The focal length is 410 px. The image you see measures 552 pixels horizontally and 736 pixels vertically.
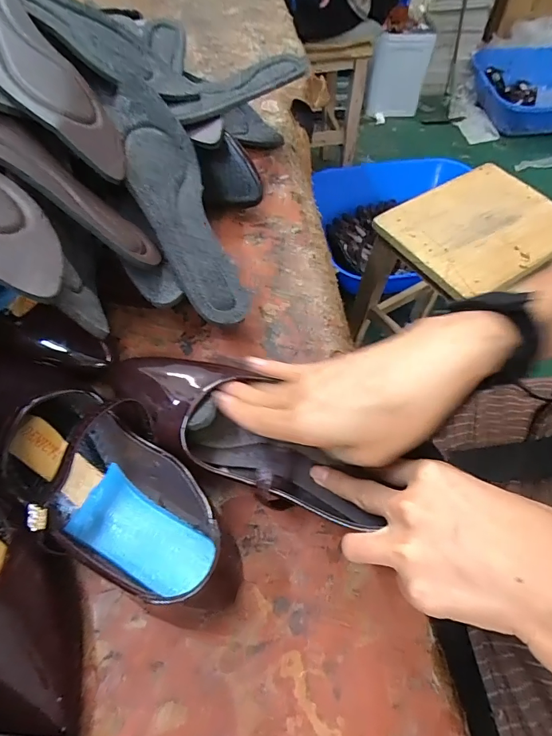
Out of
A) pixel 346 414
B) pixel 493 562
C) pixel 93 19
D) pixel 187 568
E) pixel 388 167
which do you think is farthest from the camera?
pixel 388 167

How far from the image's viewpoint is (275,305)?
0.393 meters

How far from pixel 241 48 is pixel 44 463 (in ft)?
2.212

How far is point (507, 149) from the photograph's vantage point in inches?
67.47

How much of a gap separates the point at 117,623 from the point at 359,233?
1277 millimetres

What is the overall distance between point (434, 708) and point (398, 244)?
2.161ft

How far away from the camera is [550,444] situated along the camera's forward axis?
338 millimetres

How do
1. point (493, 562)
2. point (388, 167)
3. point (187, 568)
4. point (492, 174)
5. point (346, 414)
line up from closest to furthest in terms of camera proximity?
point (493, 562)
point (346, 414)
point (187, 568)
point (492, 174)
point (388, 167)

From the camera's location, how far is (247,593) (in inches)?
10.67

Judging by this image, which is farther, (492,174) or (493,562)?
(492,174)

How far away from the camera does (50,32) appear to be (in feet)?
1.251

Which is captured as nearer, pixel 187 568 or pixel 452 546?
pixel 452 546

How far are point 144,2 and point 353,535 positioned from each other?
0.996 metres

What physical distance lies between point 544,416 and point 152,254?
0.382 metres

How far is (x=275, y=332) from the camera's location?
37.9 cm

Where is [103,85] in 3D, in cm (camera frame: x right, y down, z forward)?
(-16.8, -27.6, 40.1)

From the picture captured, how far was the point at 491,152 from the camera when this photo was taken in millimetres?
1725

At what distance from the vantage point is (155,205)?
35.7cm

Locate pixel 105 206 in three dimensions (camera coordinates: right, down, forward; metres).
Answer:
(-0.141, -0.133, 0.340)

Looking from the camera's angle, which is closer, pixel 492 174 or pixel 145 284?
pixel 145 284

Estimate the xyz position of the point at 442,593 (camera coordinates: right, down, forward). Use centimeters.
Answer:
(7.8, 10.6, 19.2)

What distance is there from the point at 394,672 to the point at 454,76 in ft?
7.532

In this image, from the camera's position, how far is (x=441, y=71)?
180.7cm
